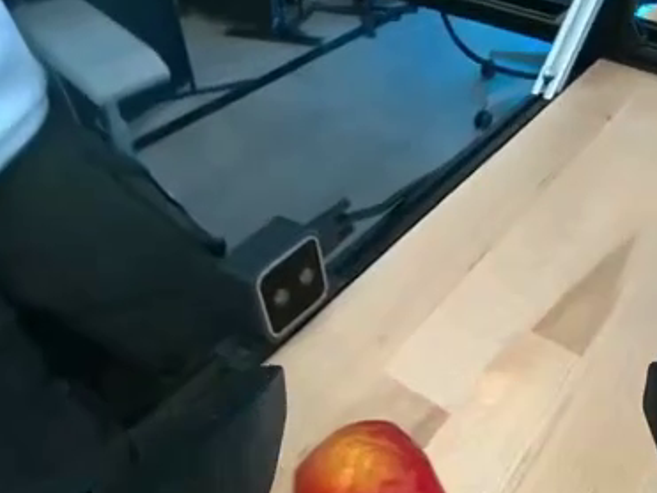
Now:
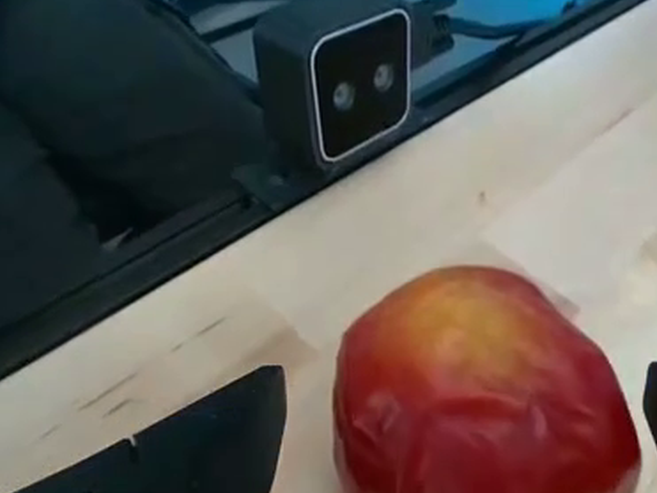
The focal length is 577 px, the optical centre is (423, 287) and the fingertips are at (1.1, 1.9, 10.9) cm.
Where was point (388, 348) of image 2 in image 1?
[315, 481]
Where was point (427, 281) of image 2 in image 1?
[334, 438]
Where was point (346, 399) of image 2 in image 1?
out of view
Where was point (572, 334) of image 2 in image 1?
[414, 458]
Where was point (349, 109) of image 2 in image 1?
[286, 302]
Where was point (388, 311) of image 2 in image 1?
[315, 458]
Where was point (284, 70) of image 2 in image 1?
[241, 292]
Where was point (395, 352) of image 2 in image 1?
[318, 483]
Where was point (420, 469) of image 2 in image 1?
out of view
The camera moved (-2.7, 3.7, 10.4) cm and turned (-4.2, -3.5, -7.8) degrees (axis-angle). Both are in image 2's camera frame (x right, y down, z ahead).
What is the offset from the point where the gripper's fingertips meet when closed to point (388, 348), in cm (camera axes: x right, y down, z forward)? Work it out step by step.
Match in image 1: (315, 481)
Lens distortion: small
Corrected for the turn = (315, 481) rotated by (4.2, 3.5, 7.8) degrees = (331, 420)
Disparity in y = 420 − 348 = 72 px
Pixels from centre = 420 − 287 = 133 px
Depth = (focal length × move down − pixels from centre × move ahead) / disparity = (577 × 3.7 − 133 × 10.4) / 72 = (2134.9 − 1383.2) / 72 = 751.7 / 72 = 10.4 cm
Right of the camera = (x − centre x) × depth / focal length = (388 − 423) × 10.4 / 577 = -0.6 cm
Down from the camera = (y − centre y) × depth / focal length = (348 − 287) × 10.4 / 577 = 1.1 cm
Offset = (right, down, depth) − fingertips = (-0.6, 1.1, 10.4) − (1.1, 1.9, 10.9) = (-1.7, -0.8, -0.5) cm
Between the fingers? yes
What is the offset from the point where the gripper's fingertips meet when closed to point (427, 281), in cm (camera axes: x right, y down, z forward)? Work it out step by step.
Match in image 1: (334, 438)
Lens distortion: small
Corrected for the turn = (334, 438) rotated by (4.2, 3.5, 7.8) degrees = (354, 382)
Disparity in y = 382 − 281 = 101 px
Pixels from centre = 382 − 287 = 95 px
Depth = (focal length × move down − pixels from centre × move ahead) / disparity = (577 × 3.7 − 95 × 10.4) / 101 = (2134.9 − 988) / 101 = 1146.9 / 101 = 11.4 cm
Right of the camera = (x − centre x) × depth / focal length = (427 − 423) × 11.4 / 577 = 0.1 cm
Down from the camera = (y − centre y) × depth / focal length = (281 − 287) × 11.4 / 577 = -0.1 cm
Offset = (right, down, depth) − fingertips = (0.1, -0.1, 11.4) − (1.1, 1.9, 10.9) = (-1.0, -2.0, 0.5) cm
Between the fingers? maybe
